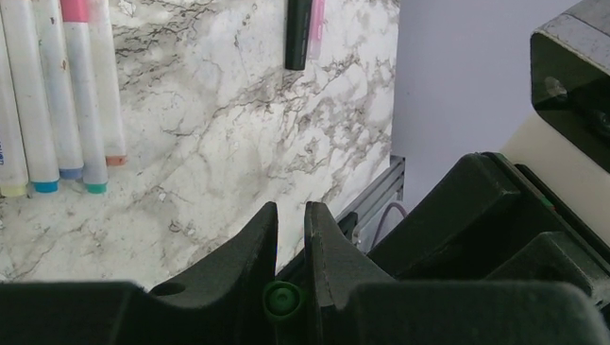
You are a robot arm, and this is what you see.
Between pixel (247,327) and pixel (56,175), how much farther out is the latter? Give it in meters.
0.133 m.
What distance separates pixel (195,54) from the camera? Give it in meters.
0.287 m.
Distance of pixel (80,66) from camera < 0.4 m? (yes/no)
Yes.
